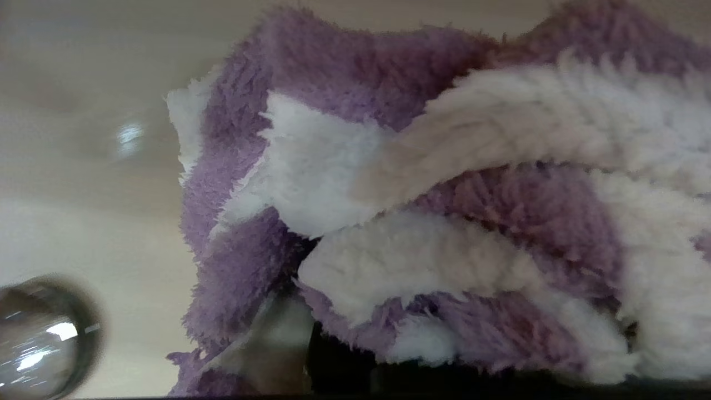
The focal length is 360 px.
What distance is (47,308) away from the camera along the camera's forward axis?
0.639 feet

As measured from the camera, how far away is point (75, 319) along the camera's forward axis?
19.4 cm

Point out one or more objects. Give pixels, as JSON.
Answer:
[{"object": "bunched towel", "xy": [422, 221]}]

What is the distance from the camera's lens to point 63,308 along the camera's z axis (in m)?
0.195
